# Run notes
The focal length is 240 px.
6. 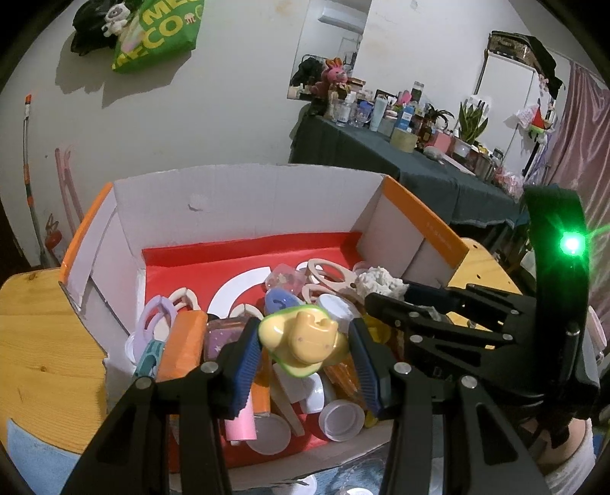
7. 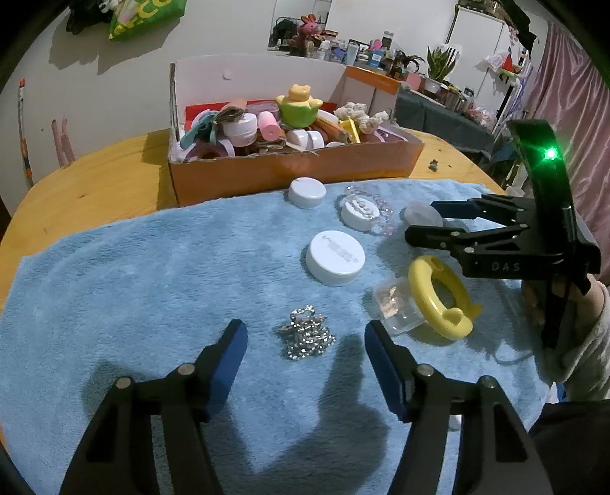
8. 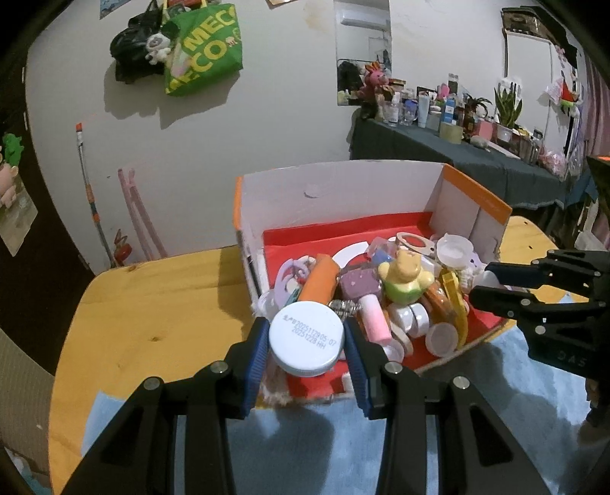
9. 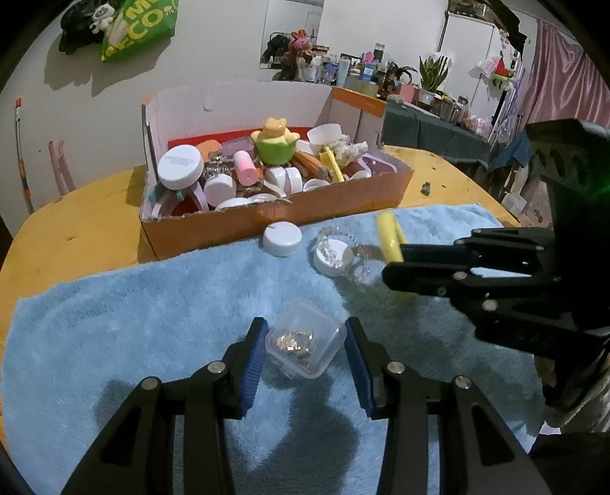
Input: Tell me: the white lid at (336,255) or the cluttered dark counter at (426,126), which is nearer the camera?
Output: the white lid
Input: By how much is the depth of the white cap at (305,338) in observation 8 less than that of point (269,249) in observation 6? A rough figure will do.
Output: 15 centimeters
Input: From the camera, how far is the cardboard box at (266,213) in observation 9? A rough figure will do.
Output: 18 centimeters
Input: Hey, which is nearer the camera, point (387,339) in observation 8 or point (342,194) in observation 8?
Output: point (387,339) in observation 8
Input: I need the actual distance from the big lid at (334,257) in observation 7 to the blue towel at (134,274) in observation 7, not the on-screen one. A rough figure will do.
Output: 14 centimeters
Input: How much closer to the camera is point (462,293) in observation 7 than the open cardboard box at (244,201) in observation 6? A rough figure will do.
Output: 6 centimeters
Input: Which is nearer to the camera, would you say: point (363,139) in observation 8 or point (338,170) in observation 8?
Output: point (338,170) in observation 8
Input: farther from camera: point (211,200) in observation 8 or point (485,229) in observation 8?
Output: point (211,200) in observation 8
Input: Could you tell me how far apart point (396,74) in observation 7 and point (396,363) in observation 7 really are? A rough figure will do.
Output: 135 centimeters
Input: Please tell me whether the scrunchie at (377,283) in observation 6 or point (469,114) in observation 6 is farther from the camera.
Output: point (469,114) in observation 6
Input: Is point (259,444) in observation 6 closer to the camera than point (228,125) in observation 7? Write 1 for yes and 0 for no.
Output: 1
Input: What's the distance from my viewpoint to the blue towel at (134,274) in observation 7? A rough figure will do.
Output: 13 centimeters
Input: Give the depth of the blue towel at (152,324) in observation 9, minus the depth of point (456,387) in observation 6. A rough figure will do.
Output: 7 centimeters
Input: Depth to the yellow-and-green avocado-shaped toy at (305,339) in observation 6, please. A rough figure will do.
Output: 10 centimeters
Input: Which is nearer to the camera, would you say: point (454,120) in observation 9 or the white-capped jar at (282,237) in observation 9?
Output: the white-capped jar at (282,237) in observation 9
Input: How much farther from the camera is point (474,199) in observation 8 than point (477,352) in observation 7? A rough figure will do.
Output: 10 centimeters
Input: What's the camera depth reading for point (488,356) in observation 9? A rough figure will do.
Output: 14 centimeters
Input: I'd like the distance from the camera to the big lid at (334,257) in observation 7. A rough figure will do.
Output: 15 centimeters
